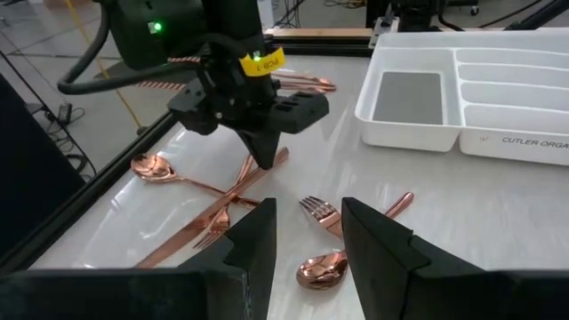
The copper utensil seen at x=194, y=228 lies roughly 243 mm from the fingertips.
The lateral offset of the spoon seen at x=151, y=167 from the gripper fingertips is 193 mm to the left.
In the pointing direction, the distance still to close between the jaws and the spoon seen at x=151, y=167 is 263 mm.
